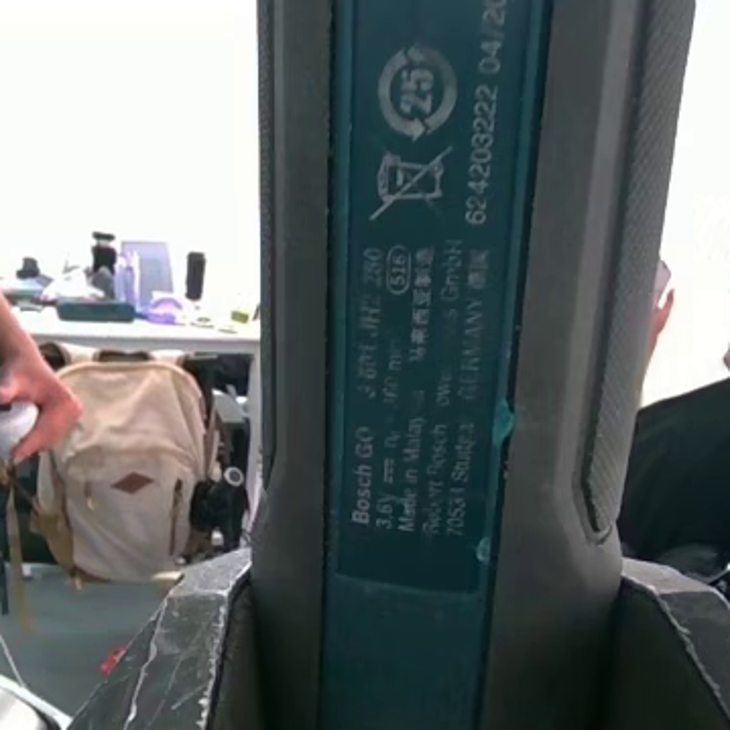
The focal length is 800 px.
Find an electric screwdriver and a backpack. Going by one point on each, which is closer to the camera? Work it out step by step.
Electric screwdriver: at (464, 167), depth ≈ 5.9 cm
Backpack: at (120, 476), depth ≈ 124.8 cm
Depths: 5.9 < 124.8
Answer: electric screwdriver
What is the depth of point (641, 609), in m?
0.075
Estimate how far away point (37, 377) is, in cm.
81.1
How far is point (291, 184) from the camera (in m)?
0.063
